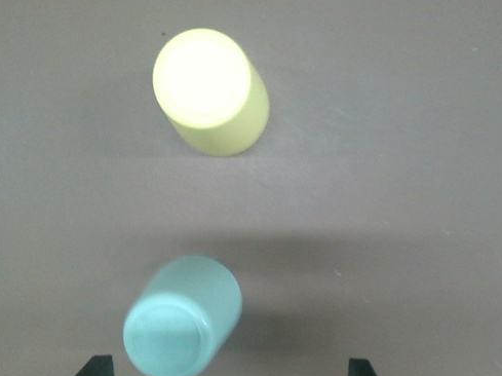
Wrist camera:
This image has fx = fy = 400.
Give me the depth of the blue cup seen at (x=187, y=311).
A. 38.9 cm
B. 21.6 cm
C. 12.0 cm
B
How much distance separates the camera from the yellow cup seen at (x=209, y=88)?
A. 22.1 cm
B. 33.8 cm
A
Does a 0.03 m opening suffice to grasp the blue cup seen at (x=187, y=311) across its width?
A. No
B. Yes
A
